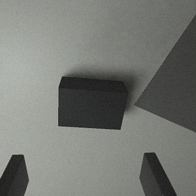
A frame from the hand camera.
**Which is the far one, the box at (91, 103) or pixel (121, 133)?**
pixel (121, 133)

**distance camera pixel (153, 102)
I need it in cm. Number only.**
20.5

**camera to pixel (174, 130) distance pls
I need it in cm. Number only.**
22.7

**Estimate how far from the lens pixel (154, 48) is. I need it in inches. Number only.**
7.0

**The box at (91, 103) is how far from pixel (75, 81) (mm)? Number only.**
27

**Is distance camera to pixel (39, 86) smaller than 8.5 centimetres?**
No.

